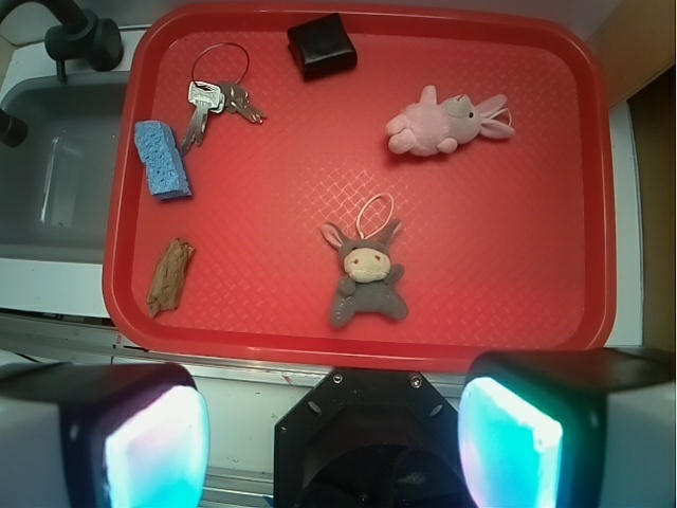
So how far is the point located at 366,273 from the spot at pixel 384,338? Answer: 2.4in
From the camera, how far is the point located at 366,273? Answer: Close to 9.7in.
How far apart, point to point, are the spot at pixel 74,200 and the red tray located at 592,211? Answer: It comes to 17.8in.
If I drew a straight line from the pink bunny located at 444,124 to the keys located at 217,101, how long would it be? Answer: It's about 7.3in.
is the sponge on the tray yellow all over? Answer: no, it's blue
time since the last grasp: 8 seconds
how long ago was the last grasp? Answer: the last grasp was 8 seconds ago.
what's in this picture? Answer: a red tray next to a sink, holding two small plush animals, some keys, a blue sponge, a small black object and a crumpled brown thing, with parts of a gripper at the bottom.
